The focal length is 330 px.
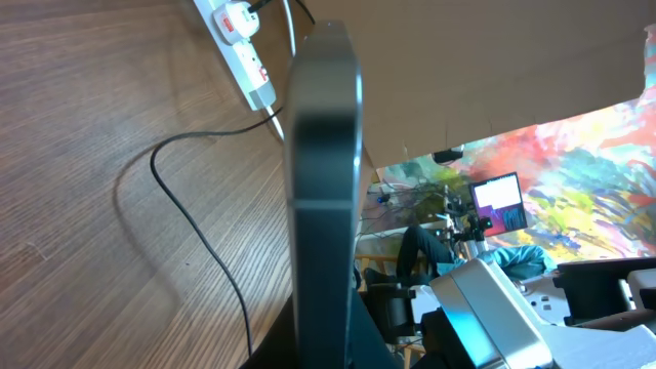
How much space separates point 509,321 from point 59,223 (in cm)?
31.3

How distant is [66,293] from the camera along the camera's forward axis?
25.5 cm

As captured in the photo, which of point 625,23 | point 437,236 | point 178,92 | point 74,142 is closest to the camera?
point 74,142

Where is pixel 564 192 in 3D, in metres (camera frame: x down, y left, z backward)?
(0.042, -1.671, -2.333)

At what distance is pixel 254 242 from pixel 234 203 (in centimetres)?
6.3

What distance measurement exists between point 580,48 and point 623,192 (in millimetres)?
2158

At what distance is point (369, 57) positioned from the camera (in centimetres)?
79.5

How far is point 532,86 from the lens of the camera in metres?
0.768

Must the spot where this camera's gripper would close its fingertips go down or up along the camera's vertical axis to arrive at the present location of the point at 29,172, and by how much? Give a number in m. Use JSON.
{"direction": "up", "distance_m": 0.044}

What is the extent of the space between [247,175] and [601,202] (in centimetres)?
274.0

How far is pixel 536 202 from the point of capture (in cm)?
241.1

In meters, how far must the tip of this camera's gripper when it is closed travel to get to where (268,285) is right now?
0.397

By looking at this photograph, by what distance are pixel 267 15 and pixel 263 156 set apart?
11.71 inches

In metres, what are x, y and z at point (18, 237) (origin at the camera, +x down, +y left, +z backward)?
(0.037, 0.223, -0.237)

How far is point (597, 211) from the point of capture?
2.350 meters

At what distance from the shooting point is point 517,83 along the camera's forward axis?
769 mm

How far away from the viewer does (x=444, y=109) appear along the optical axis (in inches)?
32.88

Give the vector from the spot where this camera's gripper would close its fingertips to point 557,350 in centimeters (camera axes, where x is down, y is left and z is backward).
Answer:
(1.9, -7.4, -1.0)

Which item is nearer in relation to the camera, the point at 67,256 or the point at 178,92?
the point at 67,256

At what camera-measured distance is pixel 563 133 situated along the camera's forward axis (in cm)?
213.1

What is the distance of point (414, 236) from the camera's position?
1790mm

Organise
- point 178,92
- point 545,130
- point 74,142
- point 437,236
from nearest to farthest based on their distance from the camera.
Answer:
point 74,142
point 178,92
point 437,236
point 545,130

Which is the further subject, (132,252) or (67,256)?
(132,252)

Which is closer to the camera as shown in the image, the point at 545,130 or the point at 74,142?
the point at 74,142

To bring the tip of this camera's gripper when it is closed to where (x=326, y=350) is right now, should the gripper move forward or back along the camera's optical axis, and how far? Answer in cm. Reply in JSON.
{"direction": "back", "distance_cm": 3.4}

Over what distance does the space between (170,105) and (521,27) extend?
28.25 inches

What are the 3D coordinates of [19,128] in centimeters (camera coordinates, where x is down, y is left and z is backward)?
(-4.4, 23.5, -25.1)
